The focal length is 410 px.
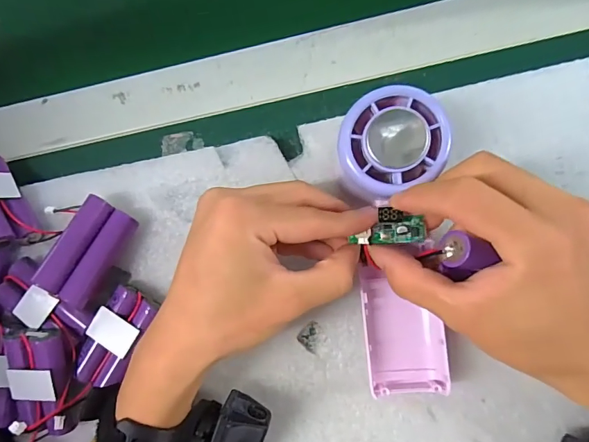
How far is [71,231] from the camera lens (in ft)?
0.80

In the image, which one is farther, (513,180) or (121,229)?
(121,229)

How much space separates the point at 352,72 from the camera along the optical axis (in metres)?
0.29

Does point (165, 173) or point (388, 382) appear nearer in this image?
point (388, 382)

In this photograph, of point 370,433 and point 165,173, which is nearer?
point 370,433

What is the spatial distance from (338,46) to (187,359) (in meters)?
0.23

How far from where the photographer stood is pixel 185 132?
28.9cm

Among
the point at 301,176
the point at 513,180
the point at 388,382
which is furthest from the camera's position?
the point at 301,176

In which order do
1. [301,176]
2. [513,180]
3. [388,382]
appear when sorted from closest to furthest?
[513,180] → [388,382] → [301,176]

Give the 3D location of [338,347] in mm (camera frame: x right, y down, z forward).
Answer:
(27, 81, 262)

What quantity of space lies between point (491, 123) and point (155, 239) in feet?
0.74

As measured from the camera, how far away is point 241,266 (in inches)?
7.44

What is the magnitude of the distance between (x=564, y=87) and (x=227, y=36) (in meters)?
0.73

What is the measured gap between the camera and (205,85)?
294mm

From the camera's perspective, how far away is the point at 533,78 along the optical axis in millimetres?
277

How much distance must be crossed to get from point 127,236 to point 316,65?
0.17 m

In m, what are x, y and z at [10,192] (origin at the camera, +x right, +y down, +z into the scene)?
(-0.189, -0.019, 0.260)

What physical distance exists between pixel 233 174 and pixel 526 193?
0.540 ft

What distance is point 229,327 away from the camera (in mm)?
196

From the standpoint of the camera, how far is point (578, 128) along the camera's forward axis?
0.897 ft

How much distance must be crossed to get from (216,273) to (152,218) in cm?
10.6

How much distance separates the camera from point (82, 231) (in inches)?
9.75

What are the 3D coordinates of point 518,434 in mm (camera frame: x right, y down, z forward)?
(132, 127, 250)
